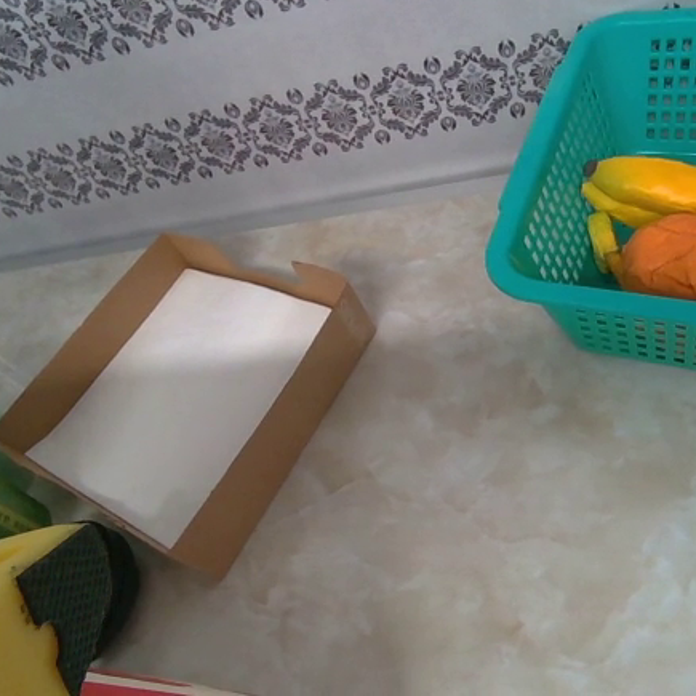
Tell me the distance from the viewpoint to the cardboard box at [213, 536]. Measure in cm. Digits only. 38.0
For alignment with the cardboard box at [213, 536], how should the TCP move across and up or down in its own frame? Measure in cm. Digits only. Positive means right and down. (-11.8, 21.2)
